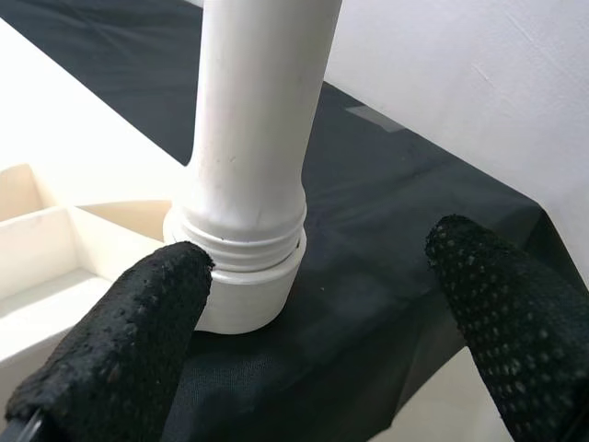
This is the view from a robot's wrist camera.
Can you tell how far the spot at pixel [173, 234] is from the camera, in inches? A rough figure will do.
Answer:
5
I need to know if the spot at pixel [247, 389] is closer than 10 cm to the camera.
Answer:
No.
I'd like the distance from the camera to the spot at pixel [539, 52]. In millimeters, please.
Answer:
345
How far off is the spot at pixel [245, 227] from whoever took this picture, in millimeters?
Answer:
120
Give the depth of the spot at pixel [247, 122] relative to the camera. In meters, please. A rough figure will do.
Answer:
0.10
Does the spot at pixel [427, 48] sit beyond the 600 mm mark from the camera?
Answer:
No.
